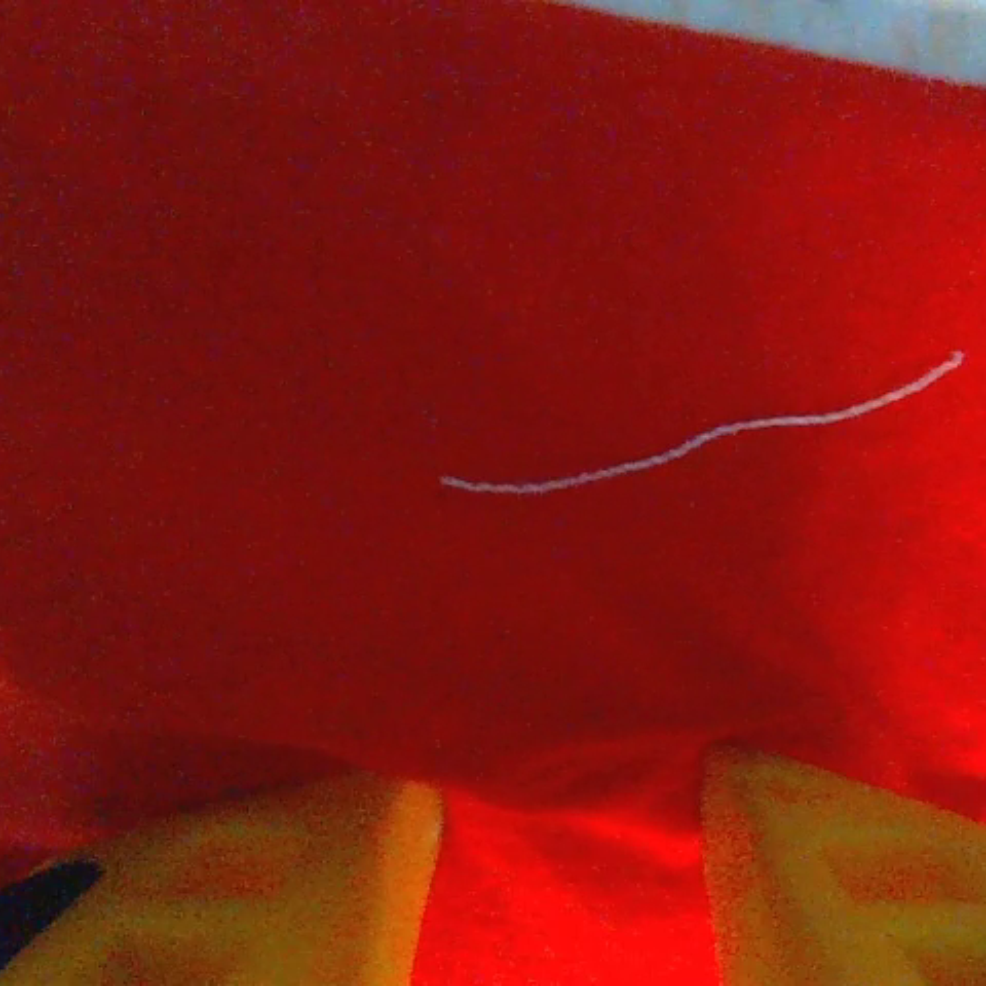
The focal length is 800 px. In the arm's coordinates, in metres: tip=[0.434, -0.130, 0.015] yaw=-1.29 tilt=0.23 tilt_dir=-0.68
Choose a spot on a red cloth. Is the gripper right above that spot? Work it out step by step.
Red cloth: pixel (255, 268)
Spot straight below the gripper: (561, 785)
Error right in the picture ≈ -0.027 m
Error up in the picture ≈ 0.059 m
Picture right, in the arm's axes = (cos(yaw), sin(yaw)) = (cos(-1.29), sin(-1.29)) = (0.277, -0.961)
Picture up, in the arm's axes = (-sin(yaw), cos(yaw)) = (0.961, 0.277)
Move = error right × picture right + error up × picture up = -0.027 × (0.277, -0.961) + 0.059 × (0.961, 0.277) = (0.049, 0.042) m
Goal = tip + move = (0.434, -0.130) + (0.049, 0.042) = (0.483, -0.088) m
Distance to move = √(0.049² + 0.042²) = 0.065 m
Lined up (within 0.02 m)? 0.065 ≥ 0.02, so no
